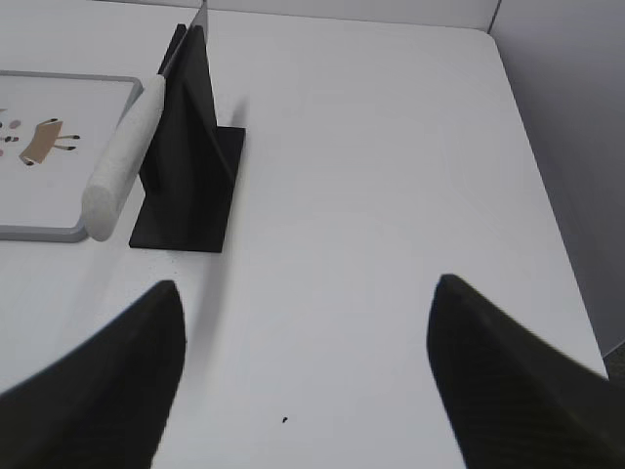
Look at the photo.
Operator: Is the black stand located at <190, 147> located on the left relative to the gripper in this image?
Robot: yes
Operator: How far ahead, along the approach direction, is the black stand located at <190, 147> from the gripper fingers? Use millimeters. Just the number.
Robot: 288
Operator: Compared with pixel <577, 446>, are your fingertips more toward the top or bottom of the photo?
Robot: top
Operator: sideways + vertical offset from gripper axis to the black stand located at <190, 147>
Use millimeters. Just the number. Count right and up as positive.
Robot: [-93, -39]
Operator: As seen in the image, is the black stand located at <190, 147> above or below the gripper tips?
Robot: above
